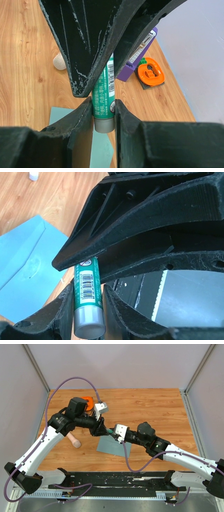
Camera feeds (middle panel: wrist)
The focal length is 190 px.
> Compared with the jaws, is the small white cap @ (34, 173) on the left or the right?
left
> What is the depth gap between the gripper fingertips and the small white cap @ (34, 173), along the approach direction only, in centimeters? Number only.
34.4
